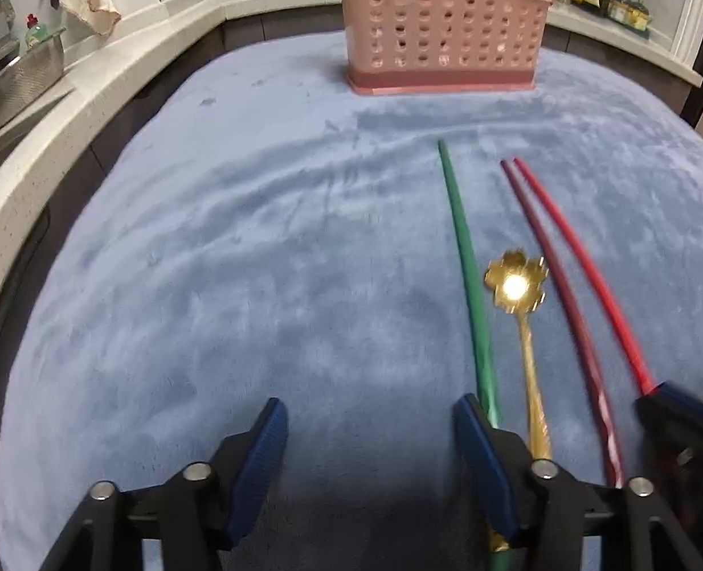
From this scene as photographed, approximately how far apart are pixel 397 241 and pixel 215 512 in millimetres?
136

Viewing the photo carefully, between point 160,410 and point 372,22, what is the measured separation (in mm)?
290

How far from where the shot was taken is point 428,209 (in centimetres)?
17.7

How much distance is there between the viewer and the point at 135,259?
170 millimetres

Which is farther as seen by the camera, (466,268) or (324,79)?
(324,79)

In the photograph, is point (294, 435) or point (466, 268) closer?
point (294, 435)

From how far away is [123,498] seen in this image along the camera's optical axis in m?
0.060

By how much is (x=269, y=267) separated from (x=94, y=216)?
0.175 metres

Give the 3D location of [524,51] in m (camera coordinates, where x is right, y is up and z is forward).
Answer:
(0.158, 0.226, 0.246)

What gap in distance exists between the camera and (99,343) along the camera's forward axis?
0.140 metres

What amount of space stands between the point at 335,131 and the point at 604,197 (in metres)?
0.186

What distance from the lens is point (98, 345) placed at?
5.49 inches

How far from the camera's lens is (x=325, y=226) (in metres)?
0.172

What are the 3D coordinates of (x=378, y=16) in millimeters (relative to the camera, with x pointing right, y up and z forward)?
(18, 213, 215)

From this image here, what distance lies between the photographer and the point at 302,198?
186 mm

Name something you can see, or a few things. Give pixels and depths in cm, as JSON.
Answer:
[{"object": "green chopstick", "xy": [469, 281], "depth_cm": 14.9}]

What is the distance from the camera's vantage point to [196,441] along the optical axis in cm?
11.5

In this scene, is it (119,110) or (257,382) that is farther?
(119,110)
